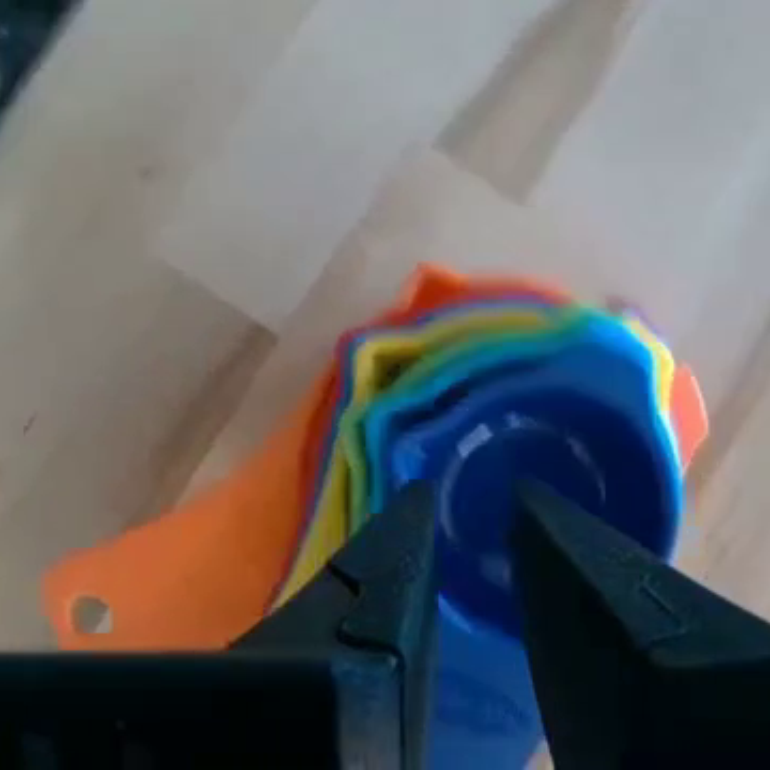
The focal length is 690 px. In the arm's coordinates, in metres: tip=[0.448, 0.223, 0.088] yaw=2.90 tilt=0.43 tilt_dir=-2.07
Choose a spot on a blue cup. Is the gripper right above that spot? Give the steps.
Blue cup: pixel (518, 463)
Where the gripper would land: (455, 491)
Error right in the image ≈ 0.012 m
Error up in the image ≈ 0.005 m
Image right, in the arm's axes = (cos(yaw), sin(yaw)) = (cos(2.90), sin(2.90)) = (-0.971, 0.239)
Image up, in the arm's axes = (-sin(yaw), cos(yaw)) = (-0.239, -0.971)
Move = error right × image right + error up × image up = 0.012 × (-0.971, 0.239) + 0.005 × (-0.239, -0.971) = (-0.013, -0.002) m
New position = tip + move = (0.448, 0.223) + (-0.013, -0.002) = (0.435, 0.221) m
Length of the move = √((-0.013)² + (-0.002)²) = 0.013 m
Lined up (within 0.02 m)? 0.013 < 0.02, so yes
